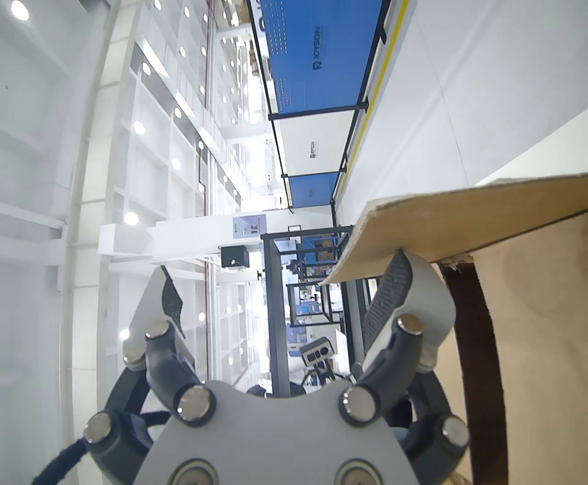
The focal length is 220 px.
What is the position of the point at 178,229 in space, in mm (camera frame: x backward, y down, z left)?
(-3702, -283, 1781)

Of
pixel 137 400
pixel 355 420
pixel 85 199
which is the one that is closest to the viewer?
pixel 355 420

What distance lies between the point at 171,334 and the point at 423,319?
8.8 centimetres

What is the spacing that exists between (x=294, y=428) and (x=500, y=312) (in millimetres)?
171

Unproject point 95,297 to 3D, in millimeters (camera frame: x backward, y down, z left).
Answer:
(-2766, 625, 2407)

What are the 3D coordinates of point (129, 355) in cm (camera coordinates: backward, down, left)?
(-7.7, 3.8, 5.4)

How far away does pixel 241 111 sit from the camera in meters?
5.629

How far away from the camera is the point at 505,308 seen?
0.449 ft

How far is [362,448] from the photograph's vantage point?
0.048 m

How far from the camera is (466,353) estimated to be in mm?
205

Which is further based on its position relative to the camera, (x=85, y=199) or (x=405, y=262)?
(x=85, y=199)

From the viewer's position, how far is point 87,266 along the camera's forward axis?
277.4 centimetres

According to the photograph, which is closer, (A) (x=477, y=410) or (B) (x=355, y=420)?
(B) (x=355, y=420)

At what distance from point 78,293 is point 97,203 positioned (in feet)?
3.835

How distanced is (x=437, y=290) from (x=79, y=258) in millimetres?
3821

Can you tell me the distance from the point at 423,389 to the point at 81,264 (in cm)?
379.4

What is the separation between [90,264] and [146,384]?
3.643 meters

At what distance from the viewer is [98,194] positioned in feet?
9.127

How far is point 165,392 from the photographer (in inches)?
2.45

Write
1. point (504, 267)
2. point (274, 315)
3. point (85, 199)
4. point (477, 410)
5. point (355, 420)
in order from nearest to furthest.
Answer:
1. point (355, 420)
2. point (504, 267)
3. point (477, 410)
4. point (274, 315)
5. point (85, 199)

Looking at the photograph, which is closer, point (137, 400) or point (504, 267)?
point (137, 400)

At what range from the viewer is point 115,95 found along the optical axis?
9.671ft

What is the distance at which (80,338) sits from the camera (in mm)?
2689
